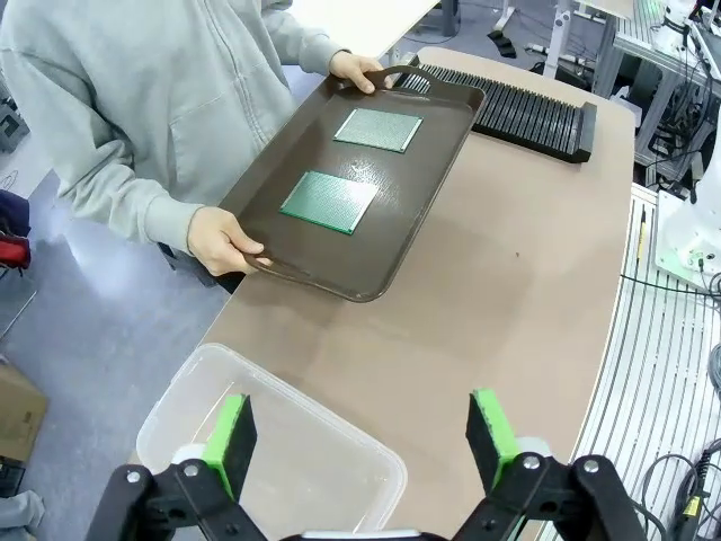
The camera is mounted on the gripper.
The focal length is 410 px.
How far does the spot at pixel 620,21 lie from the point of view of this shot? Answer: 134.2 centimetres
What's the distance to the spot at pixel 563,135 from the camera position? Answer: 75.4 centimetres
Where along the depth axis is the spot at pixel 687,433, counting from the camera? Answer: 57.3 centimetres
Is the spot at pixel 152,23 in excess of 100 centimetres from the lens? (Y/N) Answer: N
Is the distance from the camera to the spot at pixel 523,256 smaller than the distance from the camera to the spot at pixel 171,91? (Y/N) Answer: N
